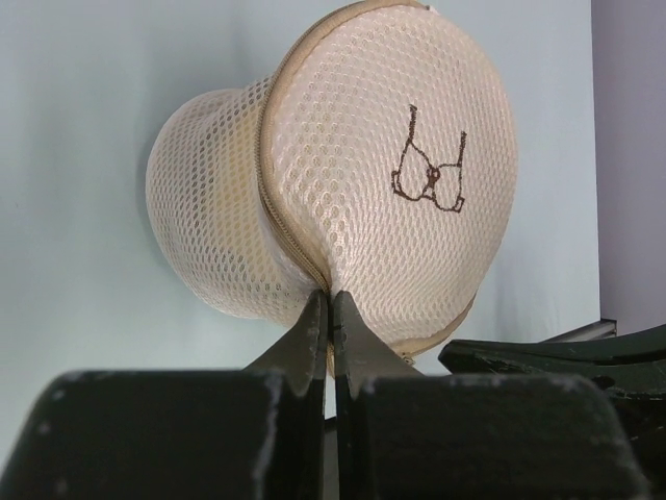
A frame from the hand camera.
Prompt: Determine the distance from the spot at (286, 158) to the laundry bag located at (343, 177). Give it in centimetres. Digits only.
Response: 2.3

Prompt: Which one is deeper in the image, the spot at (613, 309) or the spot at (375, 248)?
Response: spot at (613, 309)

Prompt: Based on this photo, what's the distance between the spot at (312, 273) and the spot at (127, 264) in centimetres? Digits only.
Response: 15.7

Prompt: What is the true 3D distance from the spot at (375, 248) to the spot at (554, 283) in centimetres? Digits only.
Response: 49.7

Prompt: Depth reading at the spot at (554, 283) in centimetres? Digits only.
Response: 55.4

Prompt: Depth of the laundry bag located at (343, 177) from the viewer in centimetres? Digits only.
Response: 14.2

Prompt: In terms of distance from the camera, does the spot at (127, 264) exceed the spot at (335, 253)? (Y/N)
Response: Y.

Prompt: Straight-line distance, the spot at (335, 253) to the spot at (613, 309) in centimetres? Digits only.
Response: 70.6

